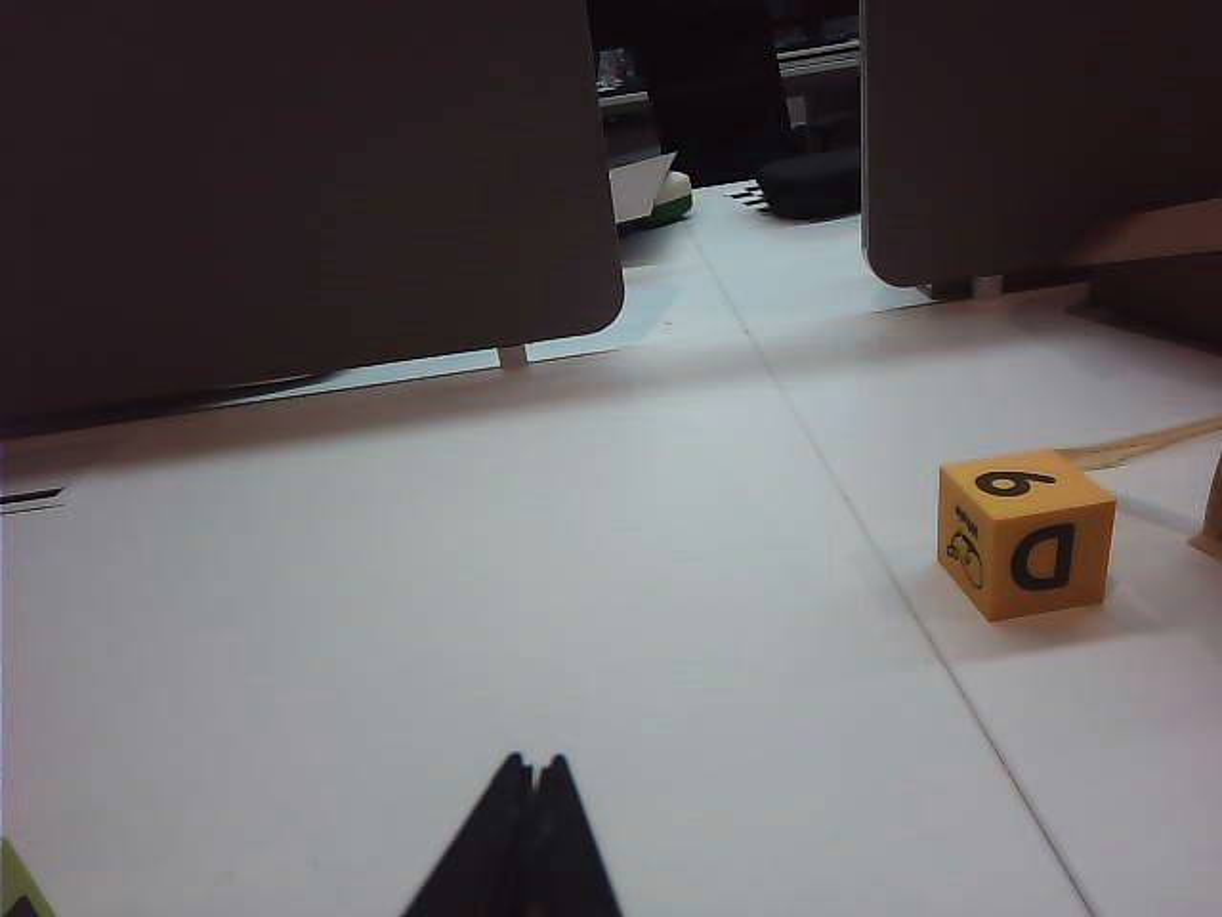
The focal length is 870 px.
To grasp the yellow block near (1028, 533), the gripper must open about 8 centimeters.
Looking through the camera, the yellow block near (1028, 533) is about 35 centimeters away.
